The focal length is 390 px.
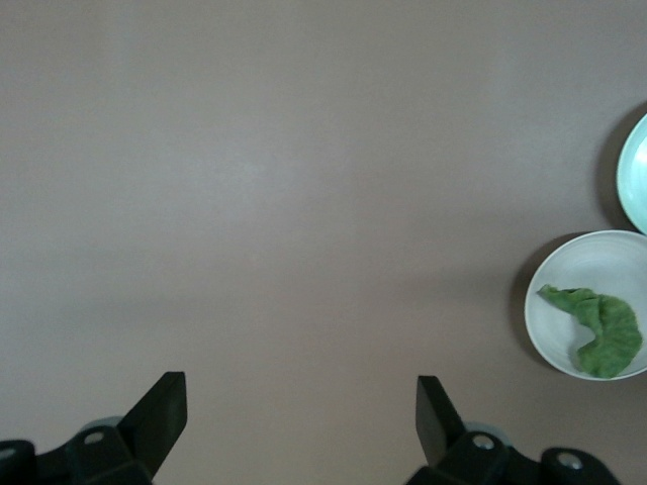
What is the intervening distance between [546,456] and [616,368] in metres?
0.530

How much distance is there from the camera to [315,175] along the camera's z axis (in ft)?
1.769

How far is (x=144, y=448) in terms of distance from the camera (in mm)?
118

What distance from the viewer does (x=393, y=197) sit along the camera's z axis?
0.532 metres

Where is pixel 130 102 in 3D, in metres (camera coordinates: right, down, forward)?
(-0.278, -0.205, 0.553)

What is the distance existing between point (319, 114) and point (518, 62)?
0.855 ft

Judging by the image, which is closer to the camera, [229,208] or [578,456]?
[578,456]

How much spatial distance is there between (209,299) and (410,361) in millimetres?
307

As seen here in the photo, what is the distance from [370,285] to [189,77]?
38.3 centimetres

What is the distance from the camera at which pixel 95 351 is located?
2.007 feet

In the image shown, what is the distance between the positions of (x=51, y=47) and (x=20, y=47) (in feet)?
0.150

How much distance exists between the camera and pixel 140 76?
546mm

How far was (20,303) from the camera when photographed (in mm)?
614

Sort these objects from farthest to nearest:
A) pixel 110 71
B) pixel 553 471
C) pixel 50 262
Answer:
pixel 50 262
pixel 110 71
pixel 553 471

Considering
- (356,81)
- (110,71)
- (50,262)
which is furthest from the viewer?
(50,262)

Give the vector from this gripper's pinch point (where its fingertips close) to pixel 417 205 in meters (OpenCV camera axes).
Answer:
(0.132, -0.118, 0.366)

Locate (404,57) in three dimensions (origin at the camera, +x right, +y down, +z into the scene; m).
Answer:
(0.102, -0.247, 0.507)

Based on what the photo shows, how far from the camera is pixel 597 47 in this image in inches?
18.95

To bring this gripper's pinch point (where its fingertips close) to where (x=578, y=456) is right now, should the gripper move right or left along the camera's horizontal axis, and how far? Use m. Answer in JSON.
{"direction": "right", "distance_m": 0.072}

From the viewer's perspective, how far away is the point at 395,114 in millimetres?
517

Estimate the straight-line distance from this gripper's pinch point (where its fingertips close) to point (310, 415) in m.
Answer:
0.465

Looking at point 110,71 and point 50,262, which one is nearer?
point 110,71

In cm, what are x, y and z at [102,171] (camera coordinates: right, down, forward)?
(-32.9, -11.1, 57.1)

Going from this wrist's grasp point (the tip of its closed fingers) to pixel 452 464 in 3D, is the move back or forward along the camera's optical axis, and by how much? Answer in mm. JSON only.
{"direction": "back", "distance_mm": 68}

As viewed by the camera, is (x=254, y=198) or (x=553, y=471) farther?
(x=254, y=198)

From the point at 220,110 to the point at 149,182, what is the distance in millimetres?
148

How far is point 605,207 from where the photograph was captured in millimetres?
505
